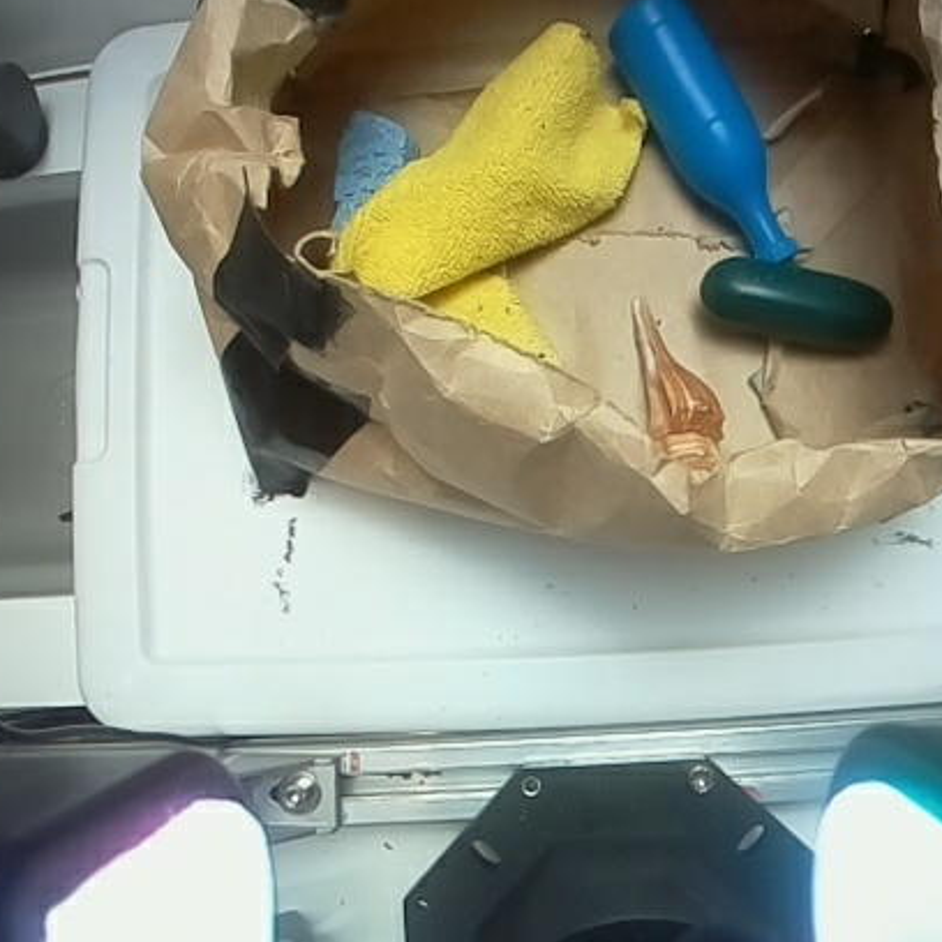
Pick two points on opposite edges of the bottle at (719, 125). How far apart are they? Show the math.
Physical size ≈ 3.3 cm
Opposite edges: (667, 155), (749, 109)
Size in pixels = √((749 - 667)² + (155 - 109)²) = 94 px
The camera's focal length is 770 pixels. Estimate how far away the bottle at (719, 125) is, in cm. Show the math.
Distance from the camera = focal length · physical size / size in pixels = 770 · 3.3 / 94 = 27.0 cm
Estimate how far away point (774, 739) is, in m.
0.282
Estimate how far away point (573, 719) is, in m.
0.282
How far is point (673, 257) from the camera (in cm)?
29.3
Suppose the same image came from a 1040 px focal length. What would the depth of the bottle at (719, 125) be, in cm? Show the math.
Distance from the camera = focal length · physical size / size in pixels = 1040 · 3.3 / 94 = 36.5 cm
